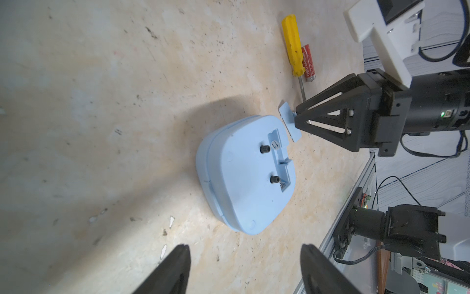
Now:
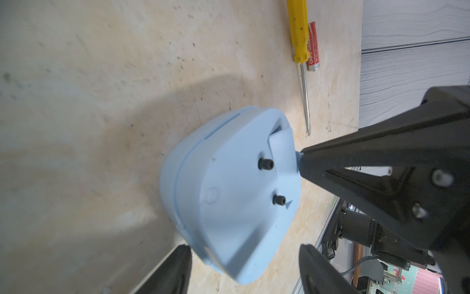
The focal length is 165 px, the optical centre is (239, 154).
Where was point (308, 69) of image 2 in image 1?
[307, 80]
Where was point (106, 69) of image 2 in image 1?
[175, 90]
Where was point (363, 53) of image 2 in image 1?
[365, 61]
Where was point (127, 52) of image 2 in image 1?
[185, 80]
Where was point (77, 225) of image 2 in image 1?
[160, 175]
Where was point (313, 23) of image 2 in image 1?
[307, 45]
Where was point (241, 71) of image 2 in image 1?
[251, 86]
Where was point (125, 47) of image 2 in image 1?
[184, 78]
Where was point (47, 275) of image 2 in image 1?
[147, 200]
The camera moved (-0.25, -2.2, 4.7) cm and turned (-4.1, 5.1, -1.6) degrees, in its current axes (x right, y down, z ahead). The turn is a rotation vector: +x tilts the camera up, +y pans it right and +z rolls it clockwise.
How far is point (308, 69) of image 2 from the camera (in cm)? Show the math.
In image 1: (307, 80)
Lens distortion: small, but non-square pixels can throw off triangulation
Depth ≈ 20.9 cm
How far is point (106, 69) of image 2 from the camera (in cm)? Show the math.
In image 1: (175, 90)
Lens distortion: small, but non-square pixels can throw off triangulation
Depth ≈ 6.6 cm
